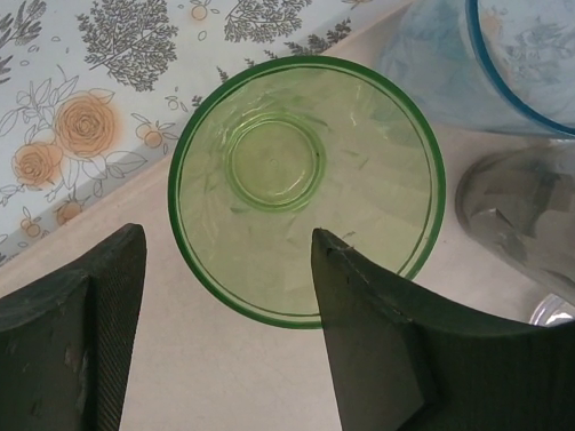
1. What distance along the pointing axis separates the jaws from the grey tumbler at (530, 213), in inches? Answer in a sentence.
The remaining forward travel before the fingers are even with the grey tumbler at (530, 213) is 1.2 in.
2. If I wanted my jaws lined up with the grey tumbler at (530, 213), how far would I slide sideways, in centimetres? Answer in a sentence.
I need to move sideways to line up with the grey tumbler at (530, 213), and the move is 12.8 cm to the right.
